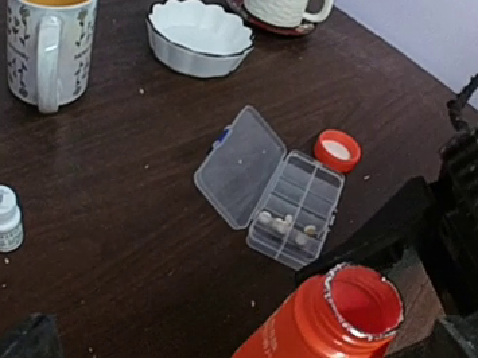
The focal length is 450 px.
If a printed copy of the photo were rotated by 180 degrees once, where would the orange cap at (338,150) be, right or left?
[a] left
[b] right
a
If the image were mirrored left-to-right, which side would the mug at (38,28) be on relative to the orange cap at (338,150), left or right?
[a] left
[b] right
b
If a plate must go to the right of both the mug and the bottle at (338,322) in the image, which one must it go beside, the bottle at (338,322) or the mug?
[a] the bottle
[b] the mug
a
A scan reads the image's pixels row by row starting from the bottom. Which does it reach first, the mug or the orange cap at (338,150)?
[a] the orange cap
[b] the mug
a
